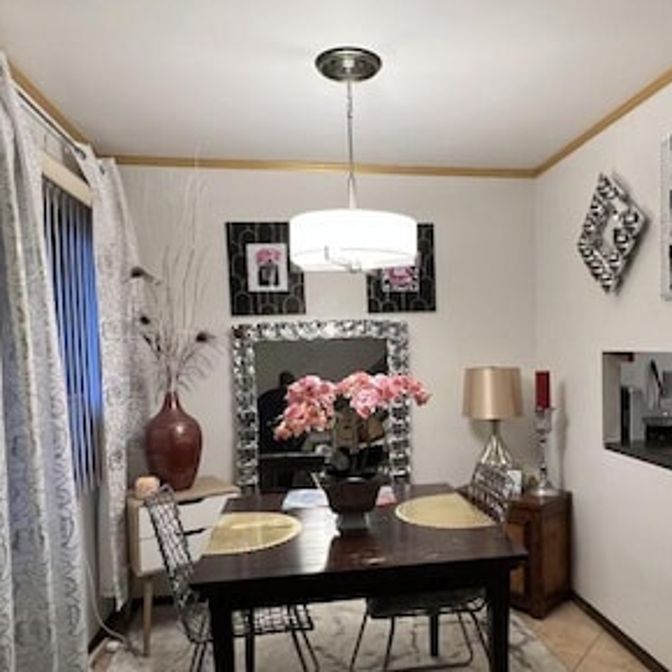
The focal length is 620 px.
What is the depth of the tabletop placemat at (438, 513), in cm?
228.3
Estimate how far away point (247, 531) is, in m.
2.116
